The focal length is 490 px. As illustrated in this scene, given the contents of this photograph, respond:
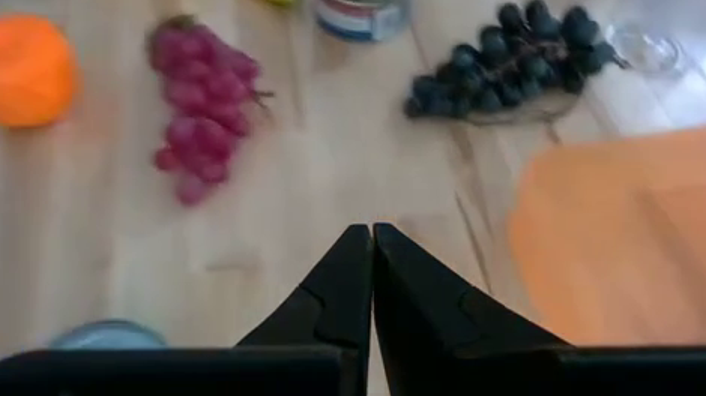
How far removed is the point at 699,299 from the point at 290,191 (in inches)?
10.22

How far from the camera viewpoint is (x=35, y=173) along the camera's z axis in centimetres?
31.9

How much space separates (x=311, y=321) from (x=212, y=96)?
0.856 ft

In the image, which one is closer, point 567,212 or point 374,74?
point 567,212

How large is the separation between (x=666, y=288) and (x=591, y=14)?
0.236 metres

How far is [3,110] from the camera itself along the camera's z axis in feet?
0.993

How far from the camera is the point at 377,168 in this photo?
1.098 ft

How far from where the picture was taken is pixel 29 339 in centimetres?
27.4

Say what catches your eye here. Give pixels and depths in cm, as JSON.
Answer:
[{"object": "dark grapes", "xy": [509, 57], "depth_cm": 34.6}, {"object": "red grapes", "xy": [199, 126], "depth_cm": 29.1}, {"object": "orange", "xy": [15, 68], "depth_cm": 29.1}]

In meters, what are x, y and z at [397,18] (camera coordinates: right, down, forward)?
(0.034, -0.139, 0.373)

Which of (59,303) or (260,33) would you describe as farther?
(260,33)

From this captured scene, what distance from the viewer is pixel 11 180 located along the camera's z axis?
0.316 metres

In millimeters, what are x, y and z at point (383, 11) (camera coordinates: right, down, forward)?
(23, -139, 355)

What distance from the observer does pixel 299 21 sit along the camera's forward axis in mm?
392

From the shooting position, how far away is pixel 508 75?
1.139 ft

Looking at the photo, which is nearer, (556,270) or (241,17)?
(556,270)

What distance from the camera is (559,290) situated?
30.4 cm

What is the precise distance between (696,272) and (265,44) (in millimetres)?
336
